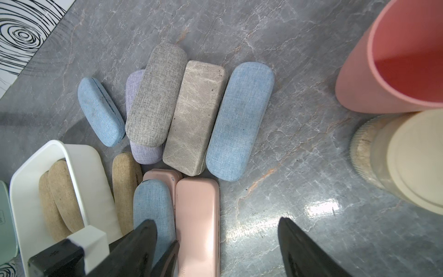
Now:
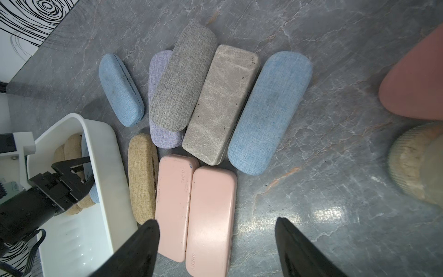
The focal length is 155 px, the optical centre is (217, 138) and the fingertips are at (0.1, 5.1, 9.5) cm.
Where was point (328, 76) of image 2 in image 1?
[290, 81]
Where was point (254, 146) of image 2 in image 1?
[228, 153]
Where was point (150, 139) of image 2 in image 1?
[132, 156]
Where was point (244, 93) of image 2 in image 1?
[215, 104]
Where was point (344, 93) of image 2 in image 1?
[306, 95]
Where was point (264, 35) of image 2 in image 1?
[230, 48]
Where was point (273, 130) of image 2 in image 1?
[244, 136]
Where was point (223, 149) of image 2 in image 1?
[201, 159]
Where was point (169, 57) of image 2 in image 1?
[142, 76]
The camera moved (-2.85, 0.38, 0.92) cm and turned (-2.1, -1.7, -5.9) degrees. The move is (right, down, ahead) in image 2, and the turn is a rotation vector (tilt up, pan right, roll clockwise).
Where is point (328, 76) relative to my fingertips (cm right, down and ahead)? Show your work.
Same point in image 1: (290, 81)
Lens distortion: small
Corrected for the turn = (290, 81) rotated by (2.1, 1.7, 5.9) degrees = (303, 82)
Shift in x = 303 - 328 = -25 px
Pixels from centre = 303 - 217 = 86 px
Depth = (focal length · move right - pixels from centre · move ahead) / shift = (155 · (-2.85) - 86 · 0.92) / (-25) = (-441.75 - 79.12) / (-25) = -520.87 / (-25) = 20.8 cm
Right of the camera ≈ 14.9 cm
Down from the camera ≈ -7.7 cm
Offset = (right, down, depth) - fingertips = (14.9, -7.7, 20.8) - (0.1, 5.1, 9.5) = (14.8, -12.8, 11.3) cm
If I closed now, would that point be between the fingertips? no
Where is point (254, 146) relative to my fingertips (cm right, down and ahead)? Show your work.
Same point in image 1: (228, 153)
Lens distortion: small
Corrected for the turn = (228, 153) rotated by (2.1, 1.7, 5.9) degrees = (231, 149)
Shift in x = 231 - 254 = -23 px
Pixels from centre = 231 - 217 = 14 px
Depth = (focal length · move right - pixels from centre · move ahead) / shift = (155 · (-2.85) - 14 · 0.92) / (-23) = (-441.75 - 12.88) / (-23) = -454.63 / (-23) = 19.8 cm
Right of the camera = (x - centre x) · depth / focal length = (254 - 217) · 19.8 / 155 = 4.7 cm
Down from the camera = (y - centre y) · depth / focal length = (146 - 138) · 19.8 / 155 = 1.0 cm
Offset = (right, down, depth) - fingertips = (4.7, 1.0, 19.8) - (0.1, 5.1, 9.5) = (4.6, -4.1, 10.3) cm
If I closed now, would that point be between the fingertips? no
